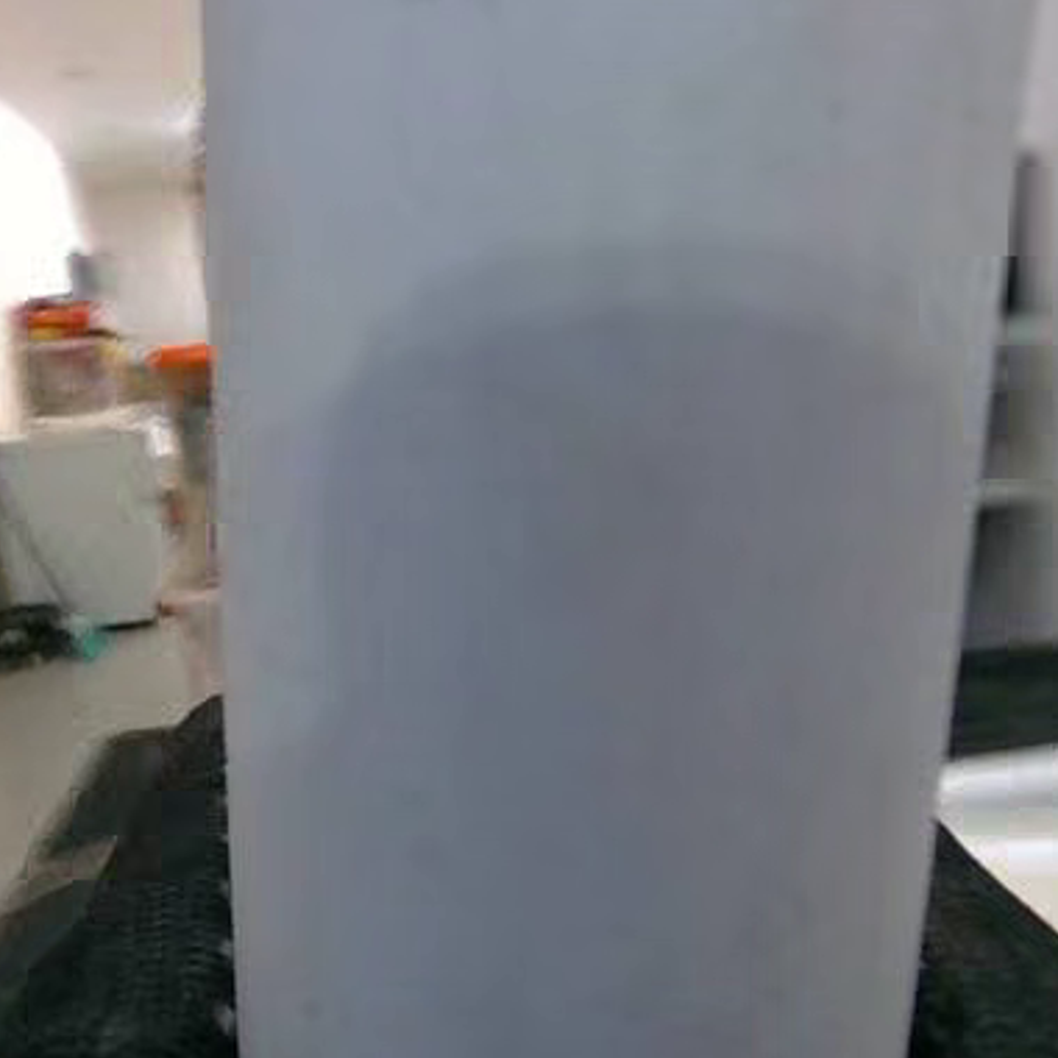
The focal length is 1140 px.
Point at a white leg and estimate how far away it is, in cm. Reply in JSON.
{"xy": [608, 689], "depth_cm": 5.4}
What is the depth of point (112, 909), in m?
0.07
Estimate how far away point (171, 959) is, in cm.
6.3
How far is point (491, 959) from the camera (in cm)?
5.3
